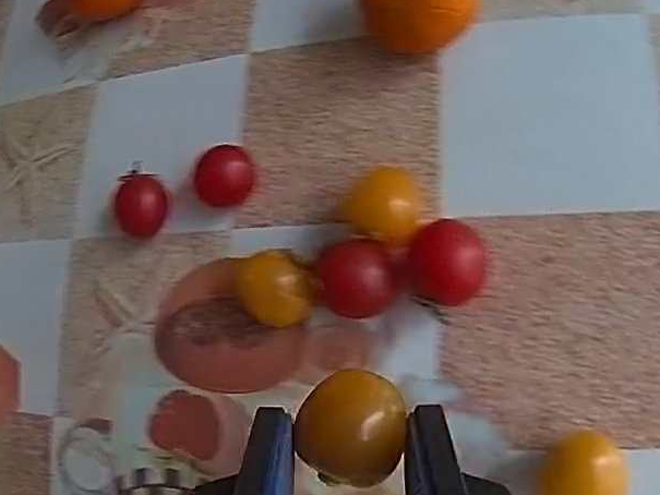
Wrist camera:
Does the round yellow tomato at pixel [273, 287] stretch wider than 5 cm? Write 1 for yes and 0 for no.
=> 0
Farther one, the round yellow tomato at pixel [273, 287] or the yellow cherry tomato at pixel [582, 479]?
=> The round yellow tomato
